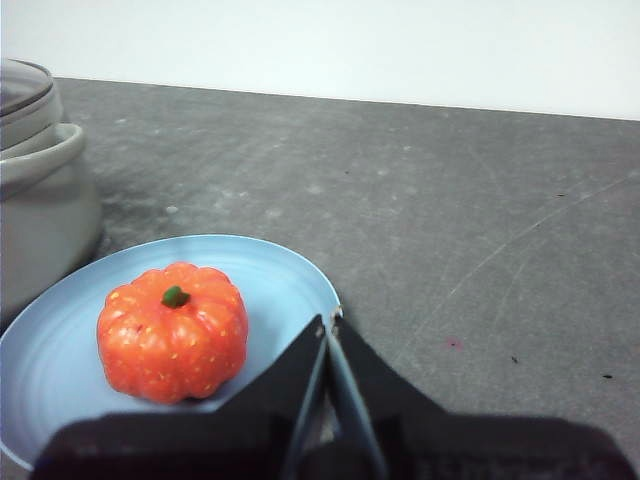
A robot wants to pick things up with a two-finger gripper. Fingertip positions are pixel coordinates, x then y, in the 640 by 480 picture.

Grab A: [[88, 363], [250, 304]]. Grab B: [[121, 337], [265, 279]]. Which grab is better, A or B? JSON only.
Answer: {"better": "A", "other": "finger_hits_object"}

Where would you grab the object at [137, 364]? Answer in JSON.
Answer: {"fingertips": [[88, 356], [253, 307]]}

